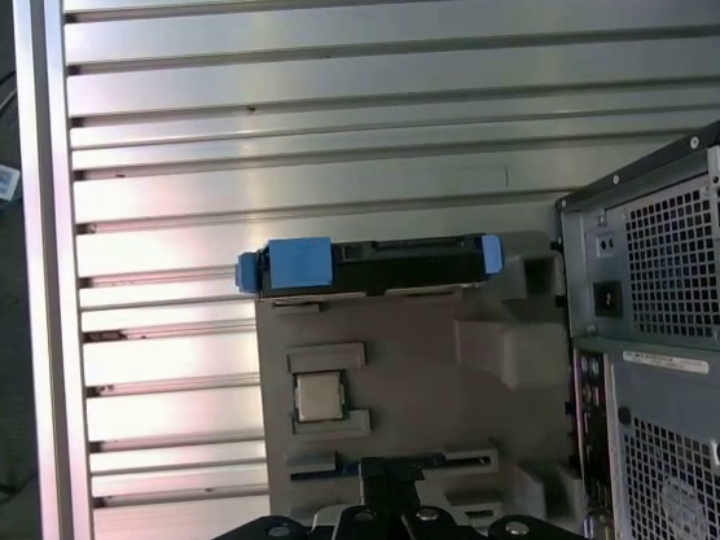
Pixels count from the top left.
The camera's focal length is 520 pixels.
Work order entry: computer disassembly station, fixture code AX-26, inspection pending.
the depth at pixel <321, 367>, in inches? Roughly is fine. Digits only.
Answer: 14
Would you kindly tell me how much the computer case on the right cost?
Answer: I'm sorry, but the price of the computer case can't be told from a photo.
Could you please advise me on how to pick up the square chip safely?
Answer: Please hold it gently by its edges and avoid touching the contacts underneath.
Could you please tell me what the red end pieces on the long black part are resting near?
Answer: The end pieces on the long black part are actually blue, not red, and they are near the top edge of the grey tray.
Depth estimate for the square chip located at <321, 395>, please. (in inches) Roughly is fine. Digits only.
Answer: 14
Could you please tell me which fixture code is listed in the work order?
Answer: The fixture code listed in the work order is AX-26.
